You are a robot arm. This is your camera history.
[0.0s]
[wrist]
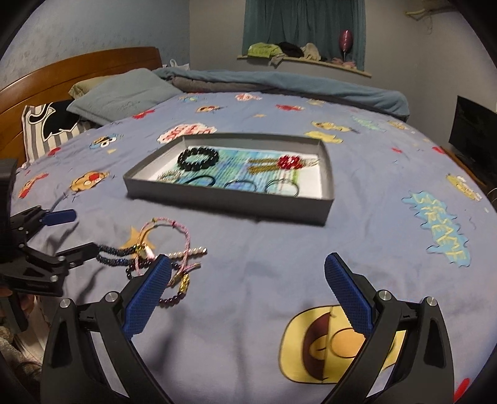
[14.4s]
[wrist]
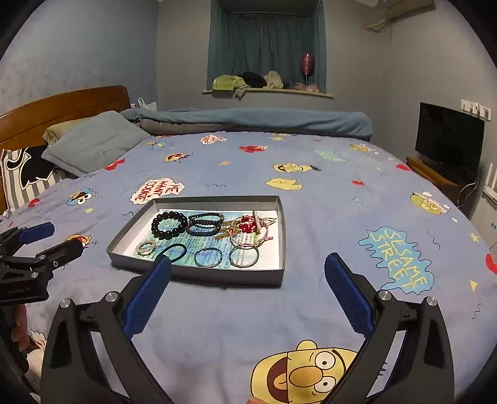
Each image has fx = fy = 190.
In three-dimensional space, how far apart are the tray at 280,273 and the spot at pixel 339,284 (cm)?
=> Straight line: 14.2 cm.
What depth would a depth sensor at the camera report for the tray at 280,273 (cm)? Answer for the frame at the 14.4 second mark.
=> The depth is 22.2 cm.
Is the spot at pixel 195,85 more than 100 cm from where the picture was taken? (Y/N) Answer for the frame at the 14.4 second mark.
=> Y
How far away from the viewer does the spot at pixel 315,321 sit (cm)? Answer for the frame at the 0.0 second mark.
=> It's about 12.1 cm away.
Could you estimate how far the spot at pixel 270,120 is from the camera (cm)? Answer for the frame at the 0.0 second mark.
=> Around 55.6 cm.
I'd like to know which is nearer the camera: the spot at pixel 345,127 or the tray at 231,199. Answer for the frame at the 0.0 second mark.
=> Going with the tray at 231,199.
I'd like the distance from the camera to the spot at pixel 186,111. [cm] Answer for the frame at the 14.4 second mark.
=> Its depth is about 141.2 cm.
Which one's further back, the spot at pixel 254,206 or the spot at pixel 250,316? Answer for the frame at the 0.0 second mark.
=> The spot at pixel 254,206, I'd say.
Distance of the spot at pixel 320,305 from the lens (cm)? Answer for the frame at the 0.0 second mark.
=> About 13.0 cm from the camera.
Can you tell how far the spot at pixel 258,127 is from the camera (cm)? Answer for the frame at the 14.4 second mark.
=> About 115.9 cm from the camera.
